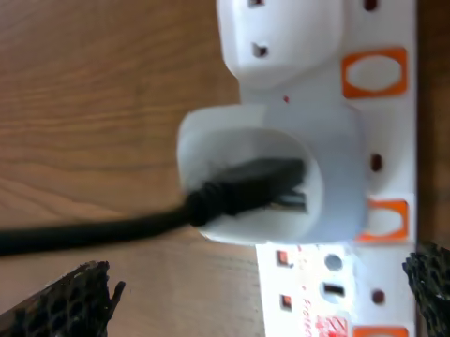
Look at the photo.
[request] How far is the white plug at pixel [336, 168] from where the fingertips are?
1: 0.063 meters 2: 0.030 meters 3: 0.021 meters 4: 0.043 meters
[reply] 4: 0.043 meters
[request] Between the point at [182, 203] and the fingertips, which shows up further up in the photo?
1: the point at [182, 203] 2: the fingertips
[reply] 1: the point at [182, 203]
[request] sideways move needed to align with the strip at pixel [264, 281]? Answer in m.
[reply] Right 0.008 meters.
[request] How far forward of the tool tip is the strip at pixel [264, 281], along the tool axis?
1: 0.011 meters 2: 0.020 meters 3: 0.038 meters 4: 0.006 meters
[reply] 3: 0.038 meters
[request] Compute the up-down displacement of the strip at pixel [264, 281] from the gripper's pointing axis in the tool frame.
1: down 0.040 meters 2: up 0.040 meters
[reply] 1: down 0.040 meters
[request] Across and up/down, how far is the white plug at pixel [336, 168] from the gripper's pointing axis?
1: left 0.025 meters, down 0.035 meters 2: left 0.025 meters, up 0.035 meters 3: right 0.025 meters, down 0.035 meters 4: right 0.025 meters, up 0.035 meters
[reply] 4: right 0.025 meters, up 0.035 meters
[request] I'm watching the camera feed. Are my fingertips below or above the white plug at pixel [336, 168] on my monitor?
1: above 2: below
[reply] 2: below
